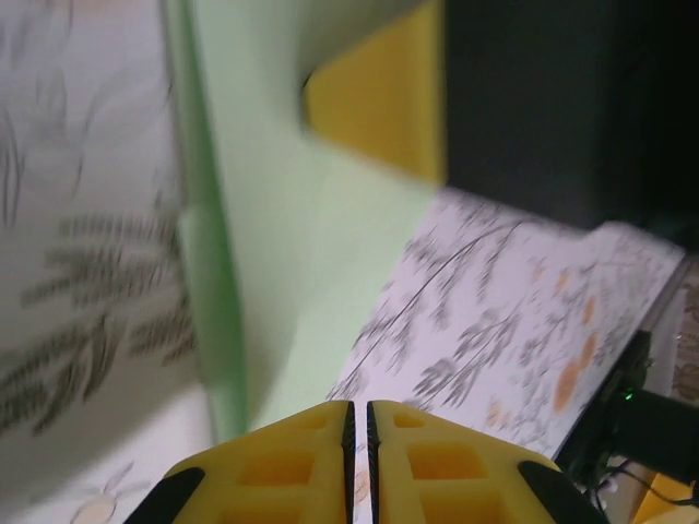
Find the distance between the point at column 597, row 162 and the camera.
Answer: 8.2 centimeters
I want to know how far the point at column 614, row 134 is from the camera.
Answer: 8.1 centimeters
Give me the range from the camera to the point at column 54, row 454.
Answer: 8.3 centimeters
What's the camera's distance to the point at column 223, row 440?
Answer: 11.0 centimeters
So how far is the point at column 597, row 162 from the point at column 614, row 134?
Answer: 0.6 centimeters
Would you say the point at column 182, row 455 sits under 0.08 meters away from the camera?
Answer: no
